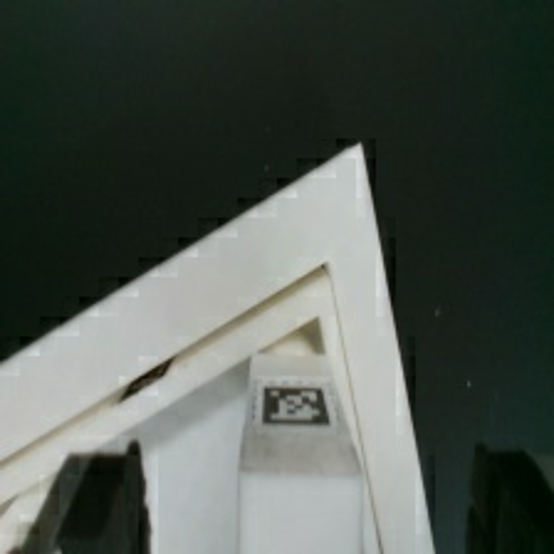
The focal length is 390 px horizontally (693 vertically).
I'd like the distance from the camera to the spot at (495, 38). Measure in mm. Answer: 176 mm
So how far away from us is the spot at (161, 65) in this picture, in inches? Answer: 6.8 in
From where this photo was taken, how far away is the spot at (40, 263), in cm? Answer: 17.9 cm
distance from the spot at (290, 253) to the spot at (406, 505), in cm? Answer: 7.5 cm
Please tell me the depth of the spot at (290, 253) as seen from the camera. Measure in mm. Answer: 151 mm
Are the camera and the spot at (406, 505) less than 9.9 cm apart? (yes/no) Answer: no
